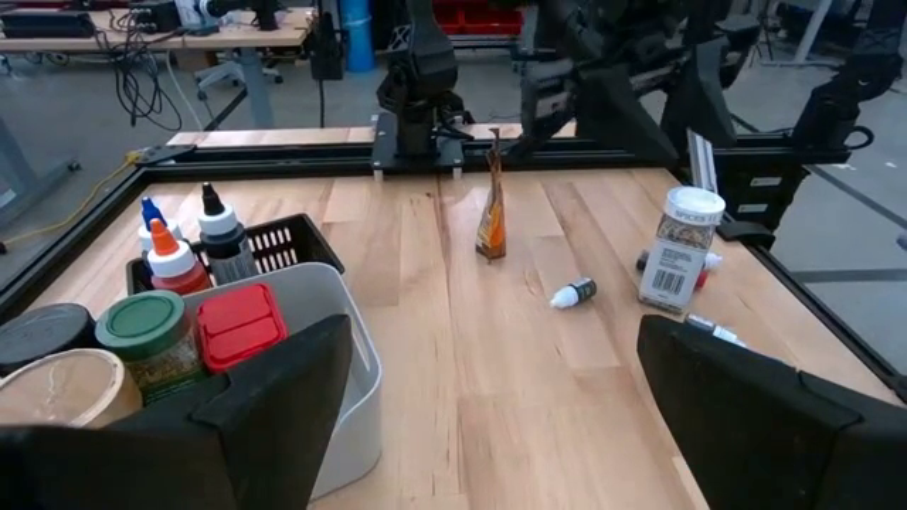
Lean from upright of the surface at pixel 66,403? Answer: 80 degrees
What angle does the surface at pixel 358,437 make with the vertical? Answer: 5 degrees
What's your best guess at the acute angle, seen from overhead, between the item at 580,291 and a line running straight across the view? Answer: 30 degrees
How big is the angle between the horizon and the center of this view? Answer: 36 degrees
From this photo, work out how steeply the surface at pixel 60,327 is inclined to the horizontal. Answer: 5 degrees
